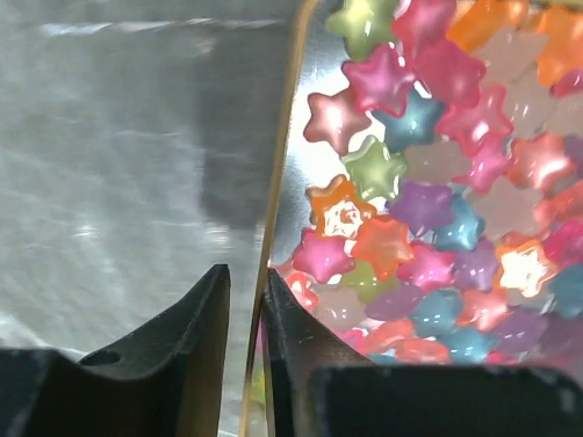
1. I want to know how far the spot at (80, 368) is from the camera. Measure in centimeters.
3.8cm
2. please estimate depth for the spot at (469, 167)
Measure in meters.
0.150m
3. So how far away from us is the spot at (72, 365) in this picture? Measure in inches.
1.5in
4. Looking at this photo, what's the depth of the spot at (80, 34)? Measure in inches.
5.3in
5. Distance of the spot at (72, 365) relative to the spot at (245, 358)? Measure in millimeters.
163mm
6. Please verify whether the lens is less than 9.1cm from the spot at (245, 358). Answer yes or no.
no
